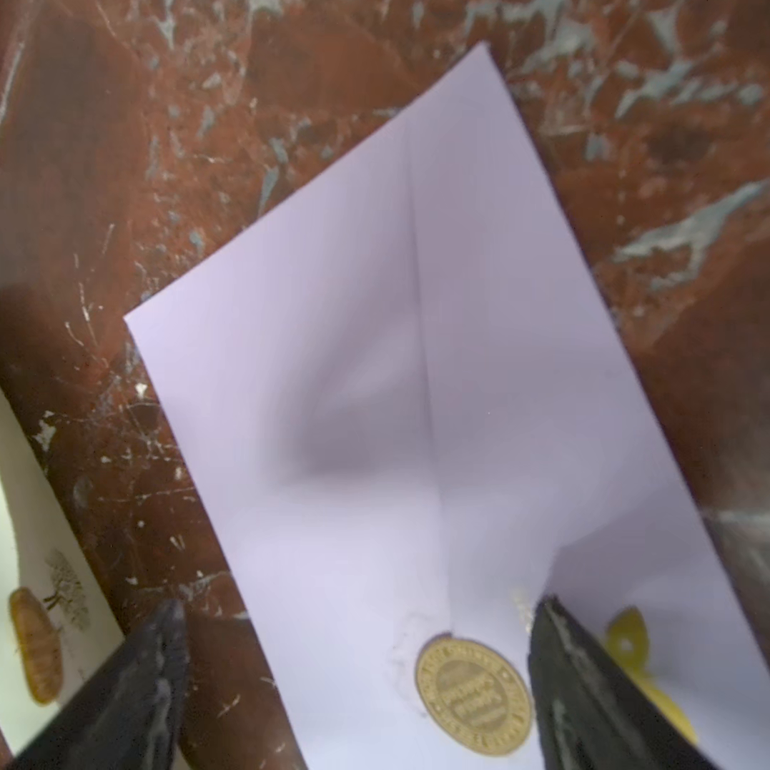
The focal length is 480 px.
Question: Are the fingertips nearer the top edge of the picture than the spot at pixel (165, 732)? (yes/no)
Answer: yes

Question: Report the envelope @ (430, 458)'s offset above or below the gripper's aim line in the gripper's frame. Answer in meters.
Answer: up 0.021

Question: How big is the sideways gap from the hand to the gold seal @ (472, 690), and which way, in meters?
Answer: right 0.026

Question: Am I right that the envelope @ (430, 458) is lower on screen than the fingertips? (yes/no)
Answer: no

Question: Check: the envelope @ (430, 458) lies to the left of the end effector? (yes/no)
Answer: no

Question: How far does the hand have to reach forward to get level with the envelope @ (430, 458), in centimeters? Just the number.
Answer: 2.1

